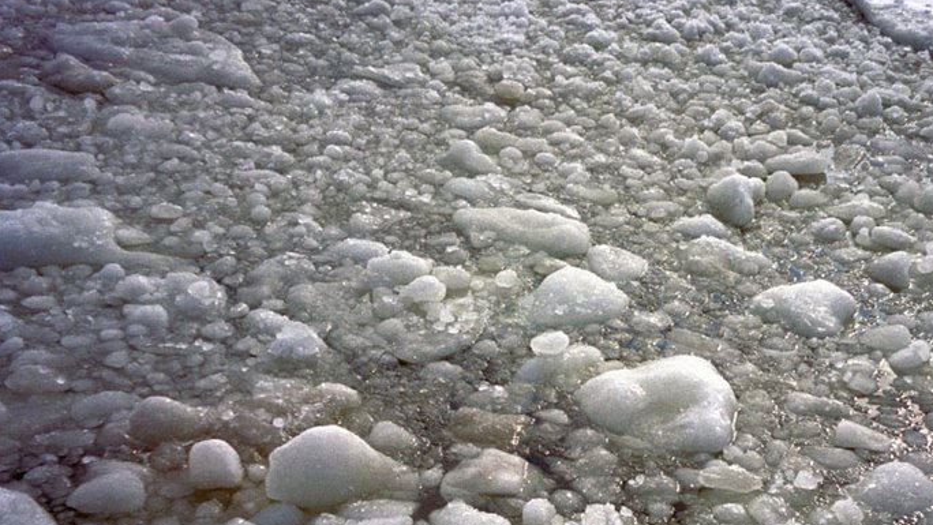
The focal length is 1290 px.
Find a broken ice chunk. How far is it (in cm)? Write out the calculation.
Position in the image: (664, 404)
Edges: (574, 393), (737, 412)
Span in the image = sqrt((737 - 574)**2 + (412 - 393)**2) = 164 px
Actual span ~ 60.0 cm
Depth = focal length * actual span / span in the image = 1290 * 60.0 / 164 = 472.0 cm
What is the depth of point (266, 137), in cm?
628.9
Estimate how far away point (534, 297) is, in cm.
531.8
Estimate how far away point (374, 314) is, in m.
5.164
